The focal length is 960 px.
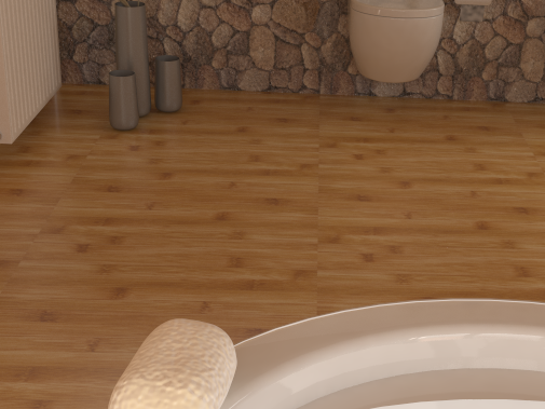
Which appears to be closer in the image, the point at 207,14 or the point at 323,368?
the point at 323,368

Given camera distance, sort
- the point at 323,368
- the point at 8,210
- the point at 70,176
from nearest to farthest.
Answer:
1. the point at 323,368
2. the point at 8,210
3. the point at 70,176

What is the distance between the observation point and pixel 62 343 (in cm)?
237

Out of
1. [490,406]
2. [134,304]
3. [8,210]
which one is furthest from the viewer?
[8,210]

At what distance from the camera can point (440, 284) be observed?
2670mm

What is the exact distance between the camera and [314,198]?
3.21 m

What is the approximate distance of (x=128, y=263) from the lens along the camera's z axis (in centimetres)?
276

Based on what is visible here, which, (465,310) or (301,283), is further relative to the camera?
(301,283)

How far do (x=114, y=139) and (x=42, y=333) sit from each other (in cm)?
139

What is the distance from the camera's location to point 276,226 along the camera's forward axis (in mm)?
3005

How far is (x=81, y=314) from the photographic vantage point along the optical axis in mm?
2500

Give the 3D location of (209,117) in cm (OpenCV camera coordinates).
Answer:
(-25, -36, 396)

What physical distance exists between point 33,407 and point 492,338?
1305 millimetres

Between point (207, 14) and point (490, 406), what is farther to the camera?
point (207, 14)

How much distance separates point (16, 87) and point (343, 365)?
252 cm

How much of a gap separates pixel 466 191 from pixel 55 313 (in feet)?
4.90

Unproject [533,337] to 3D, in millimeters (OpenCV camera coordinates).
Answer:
(312, 159, 1124)

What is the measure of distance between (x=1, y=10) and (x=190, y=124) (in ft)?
3.06

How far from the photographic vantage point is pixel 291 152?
360cm

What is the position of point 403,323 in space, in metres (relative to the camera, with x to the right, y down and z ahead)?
(0.16, 0.14, 1.13)

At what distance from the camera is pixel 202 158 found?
3530mm

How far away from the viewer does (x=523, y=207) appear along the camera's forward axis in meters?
3.17

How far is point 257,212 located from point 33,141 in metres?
1.03
